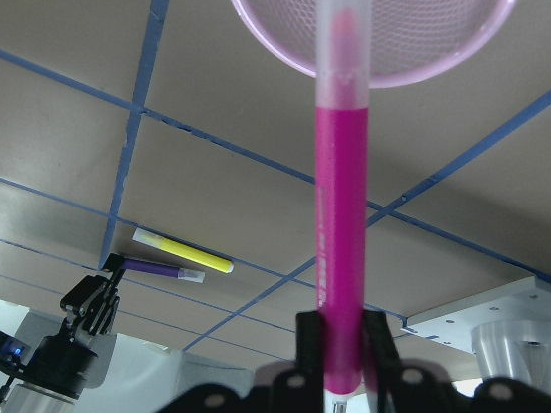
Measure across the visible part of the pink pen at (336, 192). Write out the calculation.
Physical size ~ 1.4 cm
Endpoints: (316, 192), (365, 192)
Apparent size = 365 - 316 = 49 px
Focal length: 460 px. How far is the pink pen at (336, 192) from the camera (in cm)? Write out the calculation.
Distance = focal length * physical size / apparent size = 460 * 1.4 / 49 = 13.1 cm
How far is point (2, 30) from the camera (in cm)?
32.8
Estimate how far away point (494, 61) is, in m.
0.275
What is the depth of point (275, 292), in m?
0.692
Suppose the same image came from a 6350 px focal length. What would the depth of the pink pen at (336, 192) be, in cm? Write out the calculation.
Distance = focal length * physical size / apparent size = 6350 * 1.4 / 49 = 181.4 cm
